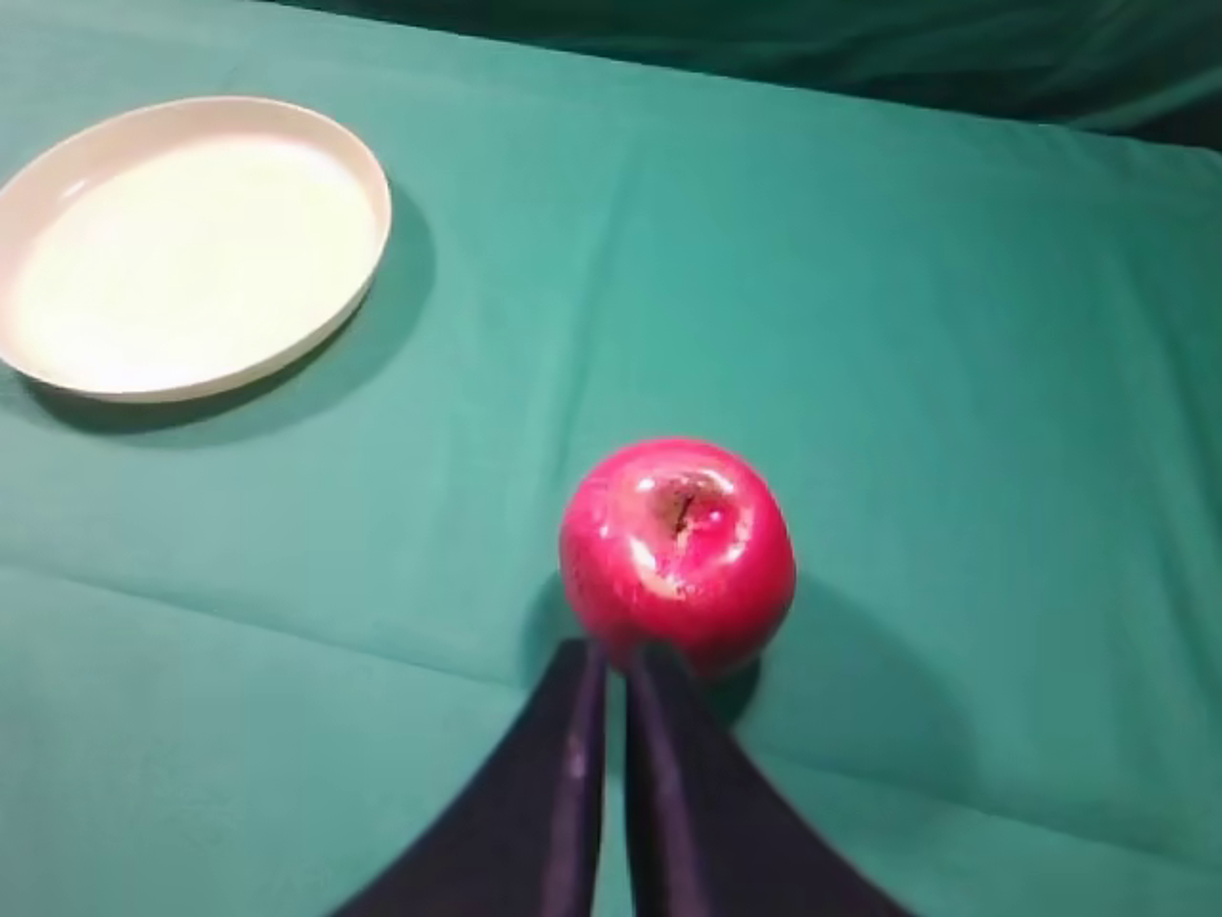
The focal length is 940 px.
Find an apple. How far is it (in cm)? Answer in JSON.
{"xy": [676, 554], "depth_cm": 28.3}
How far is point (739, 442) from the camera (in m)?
0.384
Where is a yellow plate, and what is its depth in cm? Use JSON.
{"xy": [182, 245], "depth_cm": 44.6}
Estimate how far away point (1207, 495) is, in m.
0.368
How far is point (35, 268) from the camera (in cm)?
43.6
